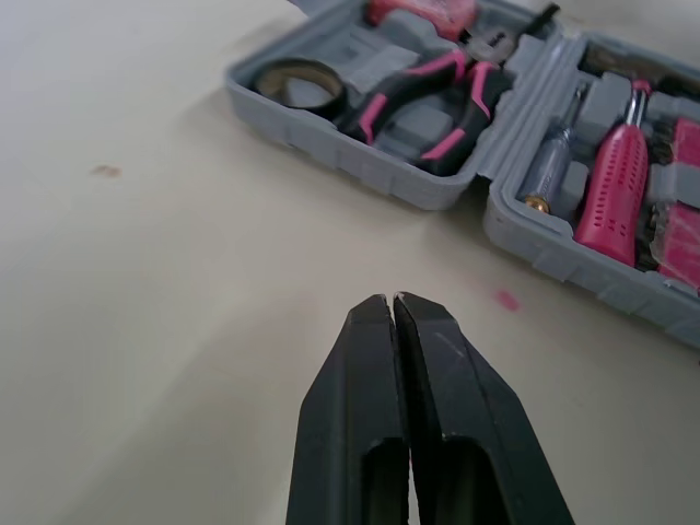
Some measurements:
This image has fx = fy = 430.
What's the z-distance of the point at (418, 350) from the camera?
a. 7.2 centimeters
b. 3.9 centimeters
a
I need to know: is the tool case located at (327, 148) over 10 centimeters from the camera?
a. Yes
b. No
a
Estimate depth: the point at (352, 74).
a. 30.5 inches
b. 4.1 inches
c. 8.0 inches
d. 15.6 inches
c
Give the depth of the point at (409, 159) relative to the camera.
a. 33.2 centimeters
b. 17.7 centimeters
b
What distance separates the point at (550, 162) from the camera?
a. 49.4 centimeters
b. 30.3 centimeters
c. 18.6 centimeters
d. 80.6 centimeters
c
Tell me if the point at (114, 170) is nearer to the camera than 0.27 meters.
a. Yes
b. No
a
